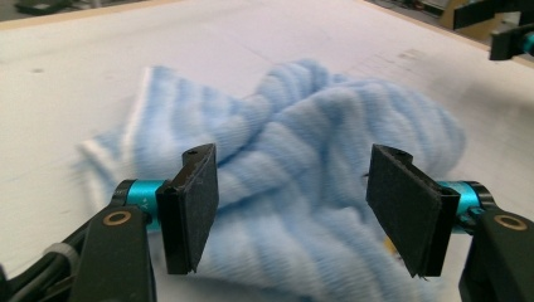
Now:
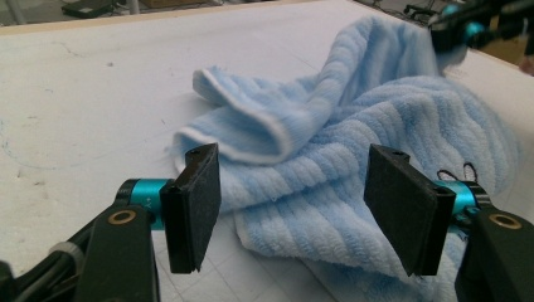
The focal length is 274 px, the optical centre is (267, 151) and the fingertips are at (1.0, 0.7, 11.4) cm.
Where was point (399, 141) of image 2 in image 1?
[328, 142]
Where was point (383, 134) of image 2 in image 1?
[307, 135]
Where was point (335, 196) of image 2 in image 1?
[270, 208]
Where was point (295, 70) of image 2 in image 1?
[245, 63]
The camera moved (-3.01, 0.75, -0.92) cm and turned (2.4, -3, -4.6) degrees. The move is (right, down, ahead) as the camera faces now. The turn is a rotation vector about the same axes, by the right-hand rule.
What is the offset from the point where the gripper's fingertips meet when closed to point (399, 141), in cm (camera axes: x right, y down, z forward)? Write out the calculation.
In image 1: (328, 142)
Lens distortion: small
Without the rotation = (328, 142) rotated by (-2.4, 3, 4.6) degrees = (343, 159)
Parallax in x = 343 - 399 = -56 px
Pixels from centre = 343 - 267 = 76 px
Depth = (focal length × move right - pixels from centre × move ahead) / parallax = (274 × (-3.01) - 76 × (-0.92)) / (-56) = (-824.74 - (-69.92)) / (-56) = -754.82 / (-56) = 13.5 cm
Right of the camera = (x - centre x) × depth / focal length = (399 - 267) × 13.5 / 274 = 6.5 cm
Down from the camera = (y - centre y) × depth / focal length = (141 - 151) × 13.5 / 274 = -0.5 cm
From the fingertips = (right, down, depth) - fingertips = (6.5, -0.5, 13.5) - (1.0, 0.7, 11.4) = (5.5, -1.2, 2.1) cm
Is that point where the fingertips would close? no
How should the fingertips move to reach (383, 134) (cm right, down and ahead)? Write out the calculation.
In image 1: (307, 135)
Lens distortion: small
Without the rotation = (307, 135) rotated by (-2.4, 3, 4.6) degrees = (322, 150)
Parallax in x = 322 - 383 = -61 px
Pixels from centre = 322 - 267 = 55 px
Depth = (focal length × move right - pixels from centre × move ahead) / parallax = (274 × (-3.01) - 55 × (-0.92)) / (-61) = (-824.74 - (-50.6)) / (-61) = -774.14 / (-61) = 12.7 cm
Right of the camera = (x - centre x) × depth / focal length = (383 - 267) × 12.7 / 274 = 5.4 cm
Down from the camera = (y - centre y) × depth / focal length = (134 - 151) × 12.7 / 274 = -0.8 cm
From the fingertips = (right, down, depth) - fingertips = (5.4, -0.8, 12.7) - (1.0, 0.7, 11.4) = (4.4, -1.5, 1.3) cm
Is that point where the fingertips would close? no
